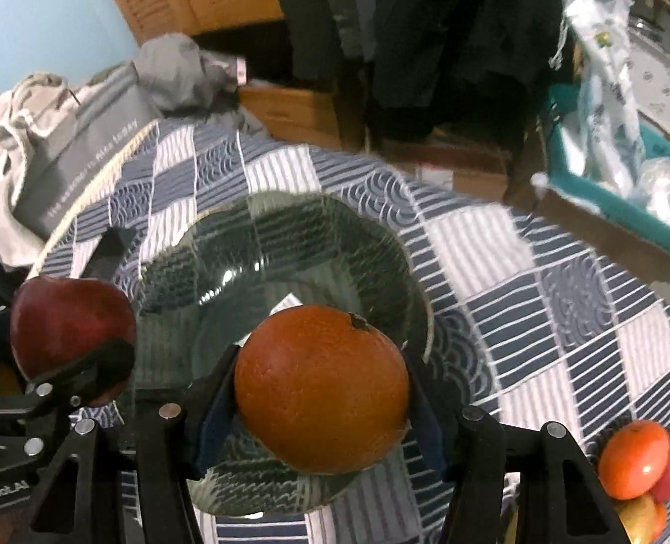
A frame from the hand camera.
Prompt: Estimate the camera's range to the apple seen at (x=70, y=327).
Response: 0.088 meters

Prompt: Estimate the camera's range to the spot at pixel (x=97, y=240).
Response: 0.325 meters

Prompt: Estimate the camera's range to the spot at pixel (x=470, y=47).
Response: 0.364 meters

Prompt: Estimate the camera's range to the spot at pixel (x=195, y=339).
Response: 0.245 meters

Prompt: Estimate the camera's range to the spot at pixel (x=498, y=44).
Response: 0.330 meters

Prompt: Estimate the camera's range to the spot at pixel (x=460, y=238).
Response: 0.228 meters

